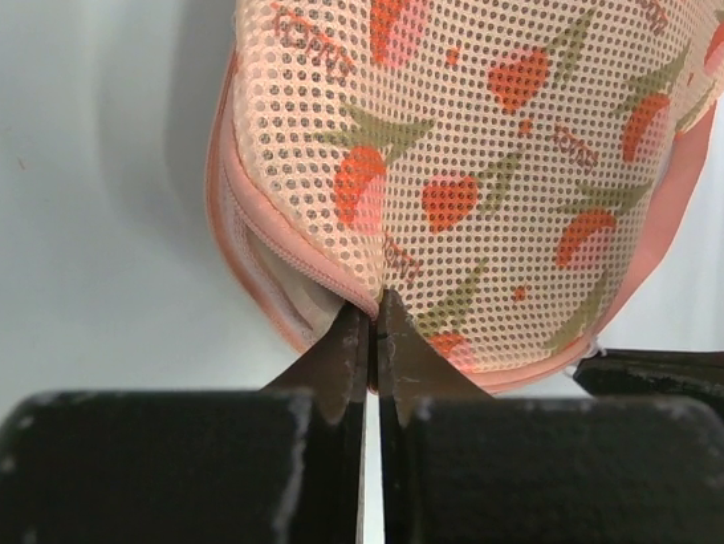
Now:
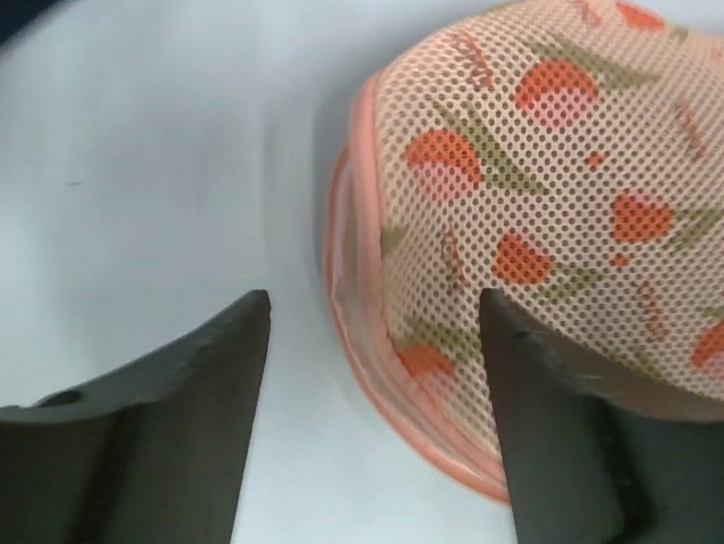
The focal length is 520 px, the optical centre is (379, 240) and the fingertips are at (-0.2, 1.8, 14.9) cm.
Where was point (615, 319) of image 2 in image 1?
[552, 178]
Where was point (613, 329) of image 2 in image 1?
[555, 188]
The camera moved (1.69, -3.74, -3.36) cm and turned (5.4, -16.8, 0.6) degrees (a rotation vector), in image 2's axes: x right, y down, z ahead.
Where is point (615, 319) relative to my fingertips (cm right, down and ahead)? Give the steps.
Match in image 1: (552, 178)
Lens distortion: small
Without the rotation = (552, 178) rotated by (-5.4, 16.8, -0.6) degrees = (743, 219)
Disparity in x = 743 - 615 = 128 px
Pixels from centre = 743 - 379 = 364 px
Depth = (focal length * move right - pixels from centre * move ahead) / disparity = (520 * 1.69 - 364 * (-3.36)) / 128 = (878.8 - (-1223.04)) / 128 = 2101.84 / 128 = 16.4 cm
Right of the camera = (x - centre x) * depth / focal length = (615 - 379) * 16.4 / 520 = 7.4 cm
Down from the camera = (y - centre y) * depth / focal length = (319 - 240) * 16.4 / 520 = 2.5 cm
Offset = (right, down, depth) - fingertips = (7.4, 2.5, 16.4) - (-0.2, 1.8, 14.9) = (7.6, 0.7, 1.5) cm
Would the fingertips close on that exact spot? no
